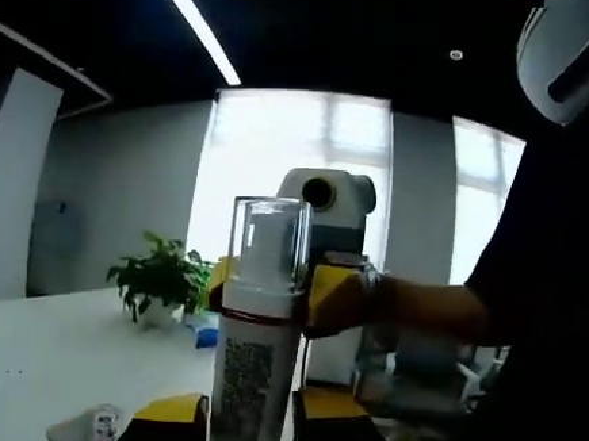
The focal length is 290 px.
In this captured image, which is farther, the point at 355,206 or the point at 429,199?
the point at 429,199

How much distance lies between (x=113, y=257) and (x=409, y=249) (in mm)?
2894

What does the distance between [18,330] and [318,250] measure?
3.042 feet

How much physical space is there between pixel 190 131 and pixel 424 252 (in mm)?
2501

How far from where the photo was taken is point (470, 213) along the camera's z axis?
2.364 m

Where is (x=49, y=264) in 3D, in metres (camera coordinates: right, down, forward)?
(-3.010, 0.440, 2.566)

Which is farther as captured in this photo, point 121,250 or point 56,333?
point 121,250

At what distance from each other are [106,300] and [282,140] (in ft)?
6.718

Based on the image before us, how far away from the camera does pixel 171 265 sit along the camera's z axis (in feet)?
3.161

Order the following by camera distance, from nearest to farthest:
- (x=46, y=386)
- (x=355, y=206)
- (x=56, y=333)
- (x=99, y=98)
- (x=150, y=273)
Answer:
(x=355, y=206) → (x=46, y=386) → (x=56, y=333) → (x=150, y=273) → (x=99, y=98)

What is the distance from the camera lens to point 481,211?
235.8cm

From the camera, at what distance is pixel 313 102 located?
8.698ft

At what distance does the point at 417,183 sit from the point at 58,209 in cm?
399.7

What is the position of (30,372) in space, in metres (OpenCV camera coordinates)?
(-0.574, 0.319, 0.358)

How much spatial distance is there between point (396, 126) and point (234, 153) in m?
1.559

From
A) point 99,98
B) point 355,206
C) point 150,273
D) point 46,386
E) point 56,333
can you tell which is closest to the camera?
point 355,206

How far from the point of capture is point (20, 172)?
183.9 cm

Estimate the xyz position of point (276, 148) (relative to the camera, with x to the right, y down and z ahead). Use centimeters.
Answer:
(-15.0, -67.9, 262.6)

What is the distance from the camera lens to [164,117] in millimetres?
2751

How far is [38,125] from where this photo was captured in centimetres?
196.8

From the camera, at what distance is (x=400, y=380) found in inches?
64.05

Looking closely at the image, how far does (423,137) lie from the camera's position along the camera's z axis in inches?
97.89

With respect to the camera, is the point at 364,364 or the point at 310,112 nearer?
the point at 364,364
